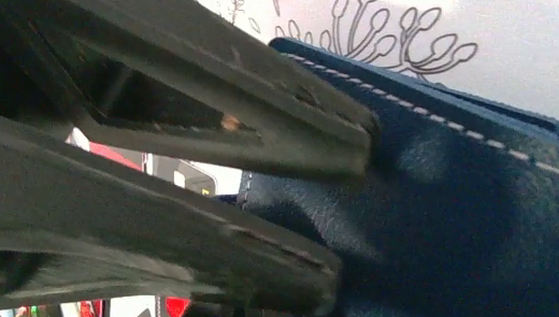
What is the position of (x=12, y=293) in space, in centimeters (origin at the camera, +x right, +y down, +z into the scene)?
(-4.8, 2.4, 7.9)

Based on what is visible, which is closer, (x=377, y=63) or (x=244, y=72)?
(x=244, y=72)

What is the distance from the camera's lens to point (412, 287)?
7.7 cm

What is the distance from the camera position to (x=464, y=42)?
0.079 meters

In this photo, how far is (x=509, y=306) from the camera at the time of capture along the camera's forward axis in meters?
0.068

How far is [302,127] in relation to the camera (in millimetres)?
64

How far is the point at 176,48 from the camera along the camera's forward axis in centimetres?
5.9

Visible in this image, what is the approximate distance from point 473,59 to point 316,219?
0.126ft

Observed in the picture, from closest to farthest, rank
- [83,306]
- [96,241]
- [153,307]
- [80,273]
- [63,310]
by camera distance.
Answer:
[96,241] < [80,273] < [153,307] < [83,306] < [63,310]

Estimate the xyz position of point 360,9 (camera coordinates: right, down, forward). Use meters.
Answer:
(0.017, -0.031, 0.095)

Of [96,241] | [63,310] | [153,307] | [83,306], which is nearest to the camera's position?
[96,241]

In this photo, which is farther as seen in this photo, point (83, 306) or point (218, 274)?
point (83, 306)

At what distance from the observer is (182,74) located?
60mm

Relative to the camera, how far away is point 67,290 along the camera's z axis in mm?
78

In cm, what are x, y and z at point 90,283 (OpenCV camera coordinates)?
(-3.2, 2.1, 7.6)

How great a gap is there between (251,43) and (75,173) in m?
0.029

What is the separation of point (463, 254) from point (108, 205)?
52 mm

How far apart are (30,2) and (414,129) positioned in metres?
0.058

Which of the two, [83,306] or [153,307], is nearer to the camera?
[153,307]

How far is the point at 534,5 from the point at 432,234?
0.037 m

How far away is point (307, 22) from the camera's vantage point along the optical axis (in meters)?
0.108

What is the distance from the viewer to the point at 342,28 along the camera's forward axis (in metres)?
0.100

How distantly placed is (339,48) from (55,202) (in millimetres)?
70
